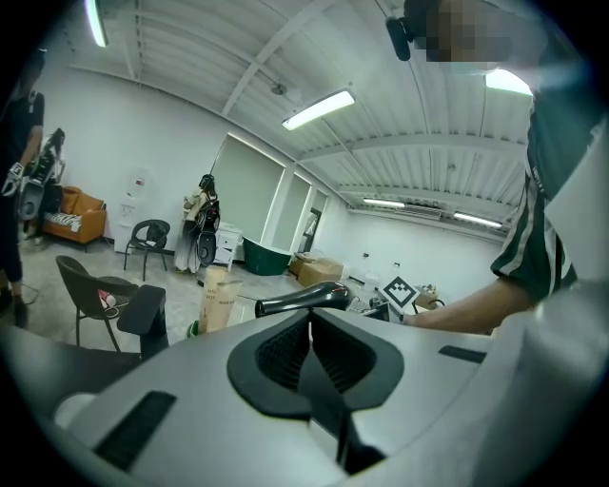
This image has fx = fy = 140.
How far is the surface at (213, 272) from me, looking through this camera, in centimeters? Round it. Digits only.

24

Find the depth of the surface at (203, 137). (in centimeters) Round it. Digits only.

204

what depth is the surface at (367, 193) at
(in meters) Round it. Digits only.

3.84

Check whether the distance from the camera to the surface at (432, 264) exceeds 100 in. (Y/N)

Y

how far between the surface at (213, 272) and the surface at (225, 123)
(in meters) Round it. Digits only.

3.47

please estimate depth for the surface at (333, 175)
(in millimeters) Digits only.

3923

